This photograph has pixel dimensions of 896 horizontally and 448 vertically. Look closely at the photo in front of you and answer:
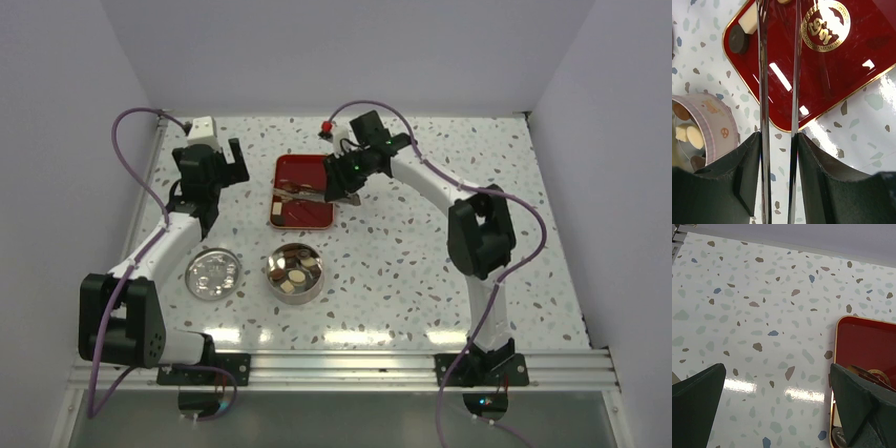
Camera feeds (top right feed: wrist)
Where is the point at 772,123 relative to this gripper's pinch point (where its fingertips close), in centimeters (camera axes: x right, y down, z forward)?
(-1.1, -0.6, 8.8)

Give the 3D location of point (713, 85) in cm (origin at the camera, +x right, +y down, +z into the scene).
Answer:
(-11.4, -4.3, 29.3)

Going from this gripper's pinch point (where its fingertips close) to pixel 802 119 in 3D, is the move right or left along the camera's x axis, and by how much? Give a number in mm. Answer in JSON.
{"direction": "right", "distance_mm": 28}

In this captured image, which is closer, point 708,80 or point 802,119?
point 802,119

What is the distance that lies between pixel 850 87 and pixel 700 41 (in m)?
0.238

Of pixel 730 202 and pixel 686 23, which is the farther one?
pixel 686 23

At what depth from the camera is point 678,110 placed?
29.2 cm

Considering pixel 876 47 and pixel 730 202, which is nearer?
pixel 730 202

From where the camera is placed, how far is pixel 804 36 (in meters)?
0.222

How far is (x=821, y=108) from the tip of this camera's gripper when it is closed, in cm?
9.4

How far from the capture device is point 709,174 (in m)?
0.065

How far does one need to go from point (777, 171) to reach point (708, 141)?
0.356ft

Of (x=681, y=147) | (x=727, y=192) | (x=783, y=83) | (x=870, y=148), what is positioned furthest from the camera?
(x=681, y=147)

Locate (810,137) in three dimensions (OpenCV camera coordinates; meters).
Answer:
(0.035, 0.034, 0.243)

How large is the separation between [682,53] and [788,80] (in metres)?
0.198

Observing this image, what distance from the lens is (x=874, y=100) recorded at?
20.7cm

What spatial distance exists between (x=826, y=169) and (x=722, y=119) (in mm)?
219

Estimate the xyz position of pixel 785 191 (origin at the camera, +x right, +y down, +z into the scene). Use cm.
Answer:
(0.2, 11.8, 27.2)

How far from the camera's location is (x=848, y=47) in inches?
8.13

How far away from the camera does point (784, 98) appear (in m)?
0.246

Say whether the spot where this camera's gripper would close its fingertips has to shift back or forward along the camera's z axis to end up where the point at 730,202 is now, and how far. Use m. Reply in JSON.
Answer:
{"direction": "back", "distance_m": 0.087}

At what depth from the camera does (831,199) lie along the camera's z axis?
0.182ft

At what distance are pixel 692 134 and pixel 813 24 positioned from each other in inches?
9.53

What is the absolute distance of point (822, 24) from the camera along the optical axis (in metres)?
0.213

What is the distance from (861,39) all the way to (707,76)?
0.228 metres

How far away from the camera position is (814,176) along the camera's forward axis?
0.258ft

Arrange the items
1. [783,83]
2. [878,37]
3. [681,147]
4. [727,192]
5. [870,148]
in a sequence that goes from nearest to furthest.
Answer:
[727,192] < [878,37] < [870,148] < [783,83] < [681,147]
